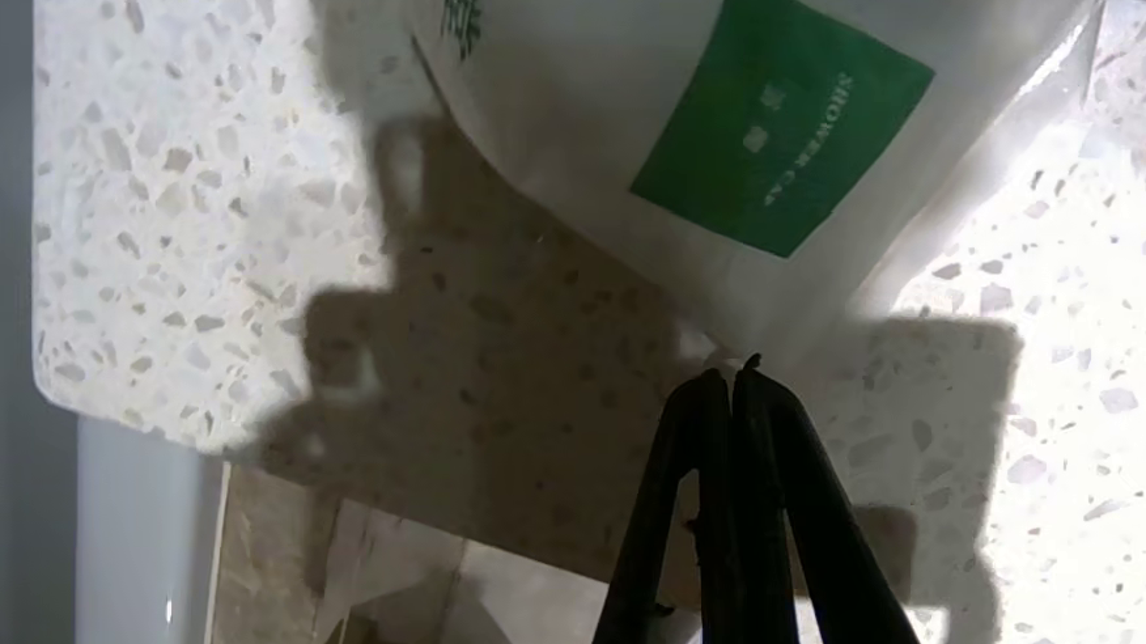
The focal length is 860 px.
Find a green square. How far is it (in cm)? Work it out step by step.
Location: (801, 96)
Opposite edges: (730, 237), (834, 20)
Apparent size = sqrt((834 - 730)^2 + (237 - 20)^2) = 241 px
True size ≈ 2.7 cm
Distance = focal length * true size / apparent size = 860 * 2.7 / 241 = 9.6 cm
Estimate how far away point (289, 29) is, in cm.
12.1
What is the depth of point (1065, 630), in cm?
15.7
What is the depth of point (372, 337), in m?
0.141
